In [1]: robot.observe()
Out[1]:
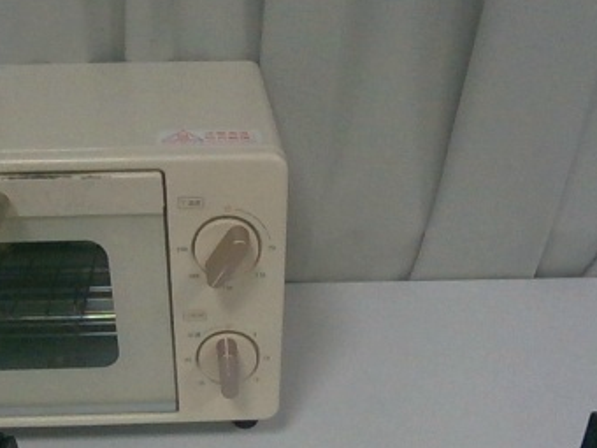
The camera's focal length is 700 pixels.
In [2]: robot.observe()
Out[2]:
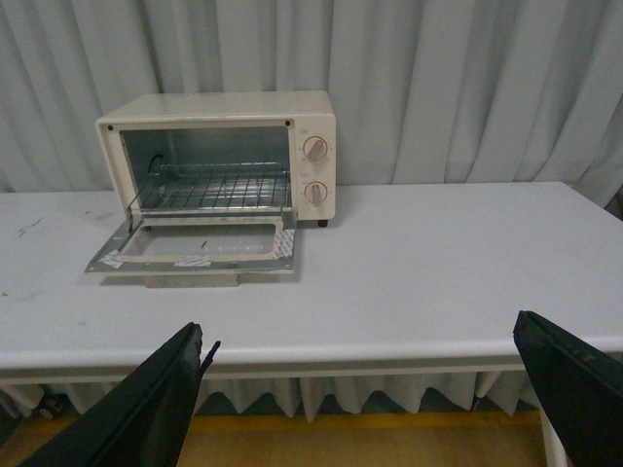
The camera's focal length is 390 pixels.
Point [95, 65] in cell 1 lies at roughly 51.2 cm from the camera.
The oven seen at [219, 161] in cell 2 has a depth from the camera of 76.3 cm.
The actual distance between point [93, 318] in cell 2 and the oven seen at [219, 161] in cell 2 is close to 38.6 cm.
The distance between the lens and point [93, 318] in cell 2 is 49.0 cm.
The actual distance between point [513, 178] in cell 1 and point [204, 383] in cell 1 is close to 31.7 cm.
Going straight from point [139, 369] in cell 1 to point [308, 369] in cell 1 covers 16.4 cm.
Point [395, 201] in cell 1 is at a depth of 61.8 cm.
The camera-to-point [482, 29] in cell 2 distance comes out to 69.1 cm.
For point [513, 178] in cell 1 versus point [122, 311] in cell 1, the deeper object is point [513, 178] in cell 1.
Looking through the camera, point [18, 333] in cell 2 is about 46.3 cm away.
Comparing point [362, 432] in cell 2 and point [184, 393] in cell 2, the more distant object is point [362, 432] in cell 2.
